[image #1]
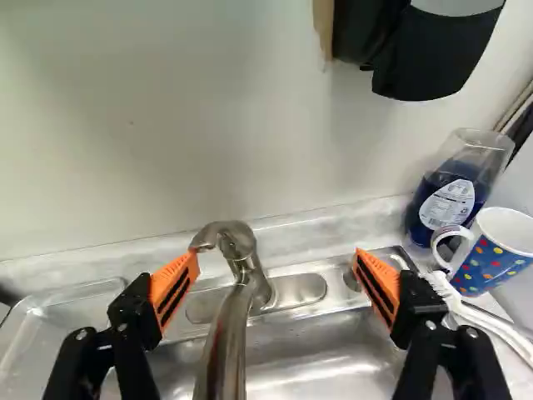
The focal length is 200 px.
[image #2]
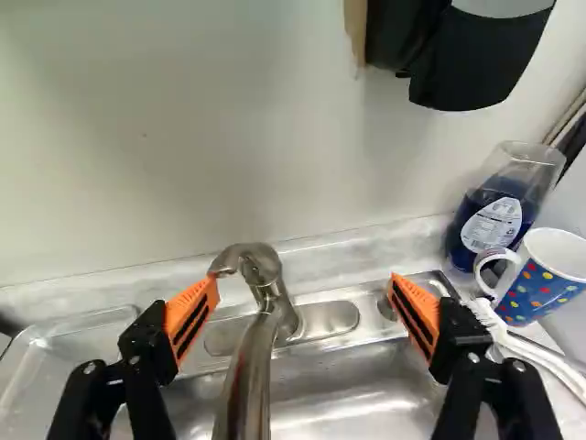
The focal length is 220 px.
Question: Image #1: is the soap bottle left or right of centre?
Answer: Right

